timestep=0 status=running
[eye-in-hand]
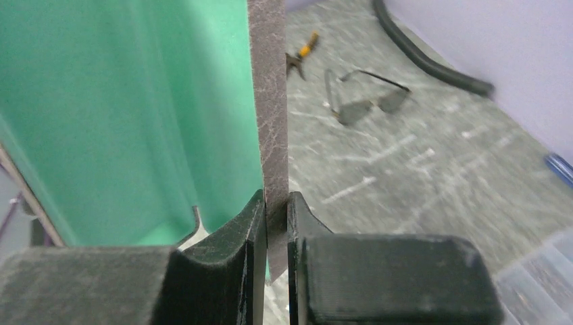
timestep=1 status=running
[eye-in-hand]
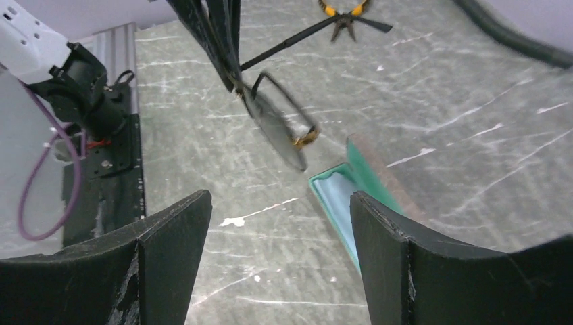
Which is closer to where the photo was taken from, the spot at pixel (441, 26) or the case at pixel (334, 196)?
The case at pixel (334, 196)
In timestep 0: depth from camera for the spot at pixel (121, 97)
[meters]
0.138 m
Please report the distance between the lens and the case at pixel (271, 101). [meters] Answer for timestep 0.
0.099 m
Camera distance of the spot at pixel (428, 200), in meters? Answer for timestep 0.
0.451 m
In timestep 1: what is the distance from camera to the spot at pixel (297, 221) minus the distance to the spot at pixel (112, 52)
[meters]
-0.222 m
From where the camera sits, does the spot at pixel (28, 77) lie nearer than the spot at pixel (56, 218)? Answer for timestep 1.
Yes
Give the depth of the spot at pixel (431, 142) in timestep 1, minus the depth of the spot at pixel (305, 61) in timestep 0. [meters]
-0.207 m
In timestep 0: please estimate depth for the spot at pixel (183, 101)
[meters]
0.142 m
